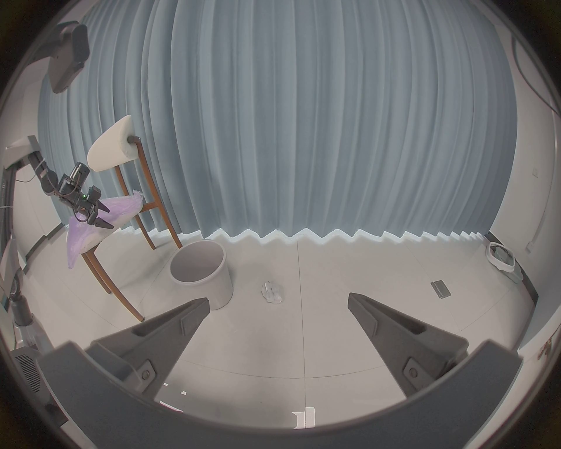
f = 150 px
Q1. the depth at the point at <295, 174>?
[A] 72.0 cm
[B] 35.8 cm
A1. [A] 72.0 cm

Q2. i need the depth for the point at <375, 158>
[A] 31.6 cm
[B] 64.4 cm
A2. [B] 64.4 cm

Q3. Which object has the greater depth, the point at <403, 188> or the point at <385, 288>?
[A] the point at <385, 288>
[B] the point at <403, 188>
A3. [B] the point at <403, 188>

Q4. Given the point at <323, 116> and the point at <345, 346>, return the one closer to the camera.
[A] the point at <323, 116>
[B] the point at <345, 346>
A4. [B] the point at <345, 346>

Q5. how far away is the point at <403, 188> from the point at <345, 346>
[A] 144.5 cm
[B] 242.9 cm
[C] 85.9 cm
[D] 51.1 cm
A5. [C] 85.9 cm

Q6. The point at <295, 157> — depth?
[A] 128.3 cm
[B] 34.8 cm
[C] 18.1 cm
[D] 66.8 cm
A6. [D] 66.8 cm

